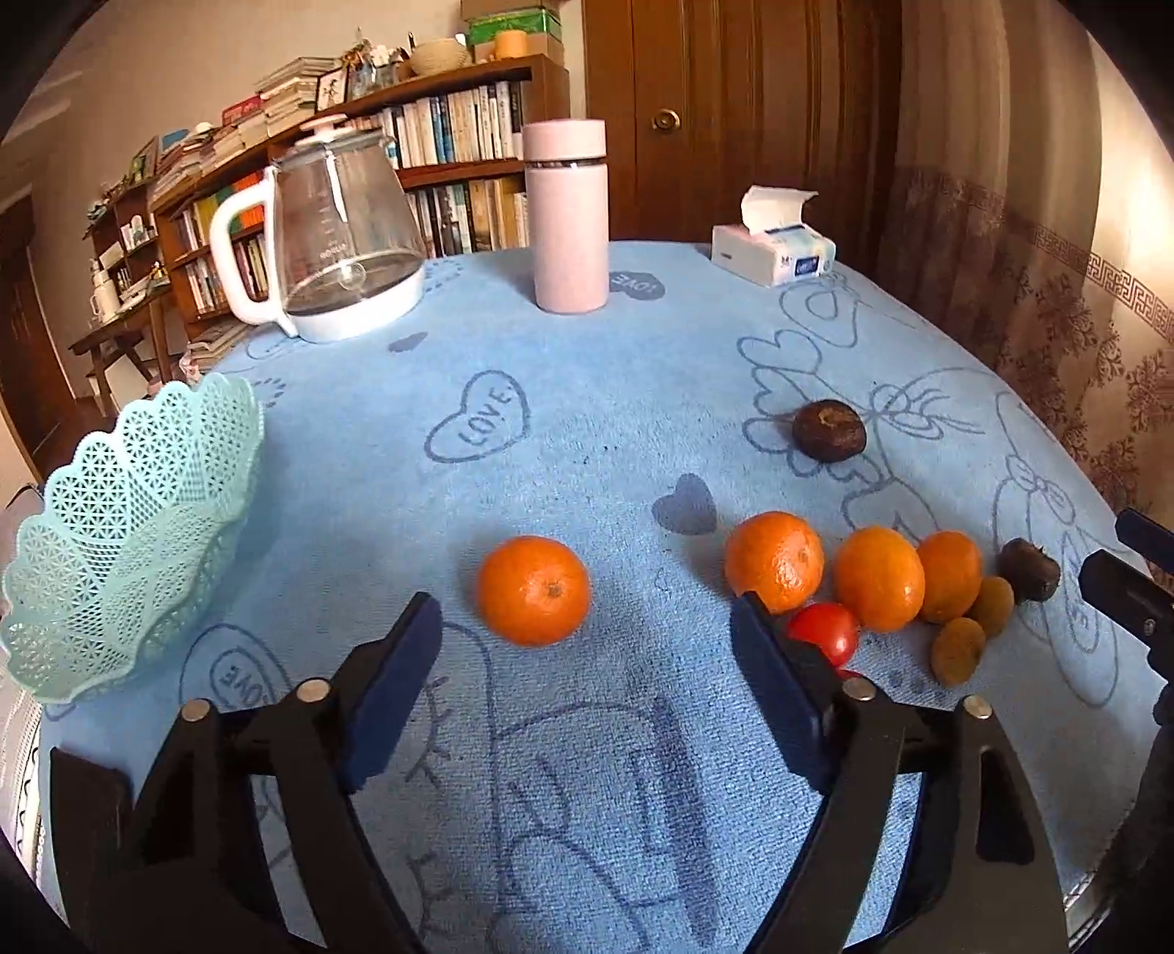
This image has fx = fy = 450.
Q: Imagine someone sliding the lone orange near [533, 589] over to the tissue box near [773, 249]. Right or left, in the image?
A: right
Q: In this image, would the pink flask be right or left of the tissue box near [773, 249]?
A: left
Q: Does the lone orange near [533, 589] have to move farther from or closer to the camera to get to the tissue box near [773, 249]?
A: farther
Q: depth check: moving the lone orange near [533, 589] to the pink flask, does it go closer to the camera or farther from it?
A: farther
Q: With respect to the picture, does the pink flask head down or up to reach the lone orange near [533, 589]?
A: down
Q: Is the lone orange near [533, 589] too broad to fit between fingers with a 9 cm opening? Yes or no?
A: no
